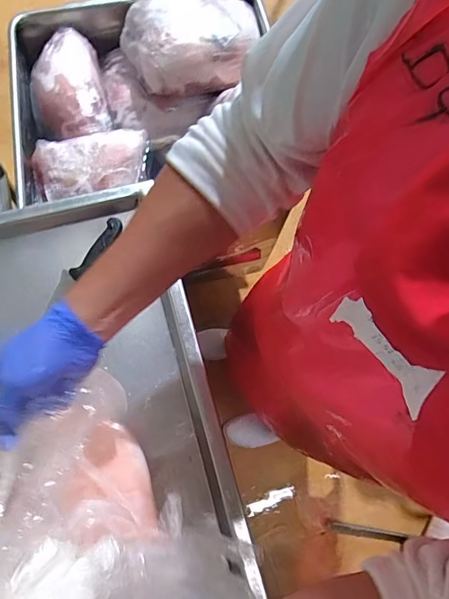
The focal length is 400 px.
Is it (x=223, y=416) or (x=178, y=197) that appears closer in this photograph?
(x=178, y=197)

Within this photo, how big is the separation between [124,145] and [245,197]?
67.2cm

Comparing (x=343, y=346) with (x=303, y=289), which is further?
(x=303, y=289)

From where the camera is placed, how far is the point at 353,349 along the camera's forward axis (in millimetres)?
300

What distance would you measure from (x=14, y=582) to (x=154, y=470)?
30.4 centimetres

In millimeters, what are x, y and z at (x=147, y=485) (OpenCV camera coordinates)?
(-102, 242, 510)

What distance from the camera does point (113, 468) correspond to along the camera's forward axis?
0.463m

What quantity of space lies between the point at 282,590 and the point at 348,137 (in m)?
1.378

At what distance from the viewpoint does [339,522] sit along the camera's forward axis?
1.367 m

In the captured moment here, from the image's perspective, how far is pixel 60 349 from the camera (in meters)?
0.360

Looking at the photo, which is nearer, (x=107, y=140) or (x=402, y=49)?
(x=402, y=49)

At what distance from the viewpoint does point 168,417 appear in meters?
0.667

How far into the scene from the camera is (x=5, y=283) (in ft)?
2.304

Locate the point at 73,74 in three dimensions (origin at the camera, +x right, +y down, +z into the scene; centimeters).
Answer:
(-37.9, -56.1, 97.3)

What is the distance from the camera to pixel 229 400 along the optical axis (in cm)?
146.6

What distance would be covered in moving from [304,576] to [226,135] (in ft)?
4.506

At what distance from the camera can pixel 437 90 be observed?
0.701ft

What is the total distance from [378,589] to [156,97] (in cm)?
107.2

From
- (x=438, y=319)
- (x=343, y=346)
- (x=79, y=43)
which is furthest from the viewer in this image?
(x=79, y=43)

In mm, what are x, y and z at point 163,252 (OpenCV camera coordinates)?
(-61, -45, 387)

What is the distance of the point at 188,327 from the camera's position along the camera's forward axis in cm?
65.9

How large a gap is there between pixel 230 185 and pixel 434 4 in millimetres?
196

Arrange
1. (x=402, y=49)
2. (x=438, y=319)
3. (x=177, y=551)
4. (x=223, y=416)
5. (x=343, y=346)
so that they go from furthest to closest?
1. (x=223, y=416)
2. (x=177, y=551)
3. (x=343, y=346)
4. (x=402, y=49)
5. (x=438, y=319)
